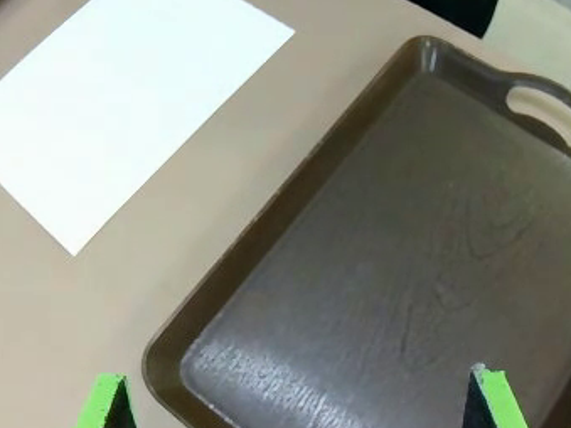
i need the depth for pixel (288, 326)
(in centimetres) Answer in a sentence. It's 42.0 cm away.
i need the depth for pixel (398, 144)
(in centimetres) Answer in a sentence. It's 46.6 cm away.
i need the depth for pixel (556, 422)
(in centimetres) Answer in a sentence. It's 37.6 cm away.
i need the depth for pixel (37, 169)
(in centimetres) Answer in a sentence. It's 48.2 cm away.
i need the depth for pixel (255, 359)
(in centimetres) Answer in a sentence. It's 41.2 cm away.
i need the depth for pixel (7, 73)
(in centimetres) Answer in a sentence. It's 52.9 cm away.
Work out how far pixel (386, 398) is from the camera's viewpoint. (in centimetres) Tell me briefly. Roughly 39.9 cm.
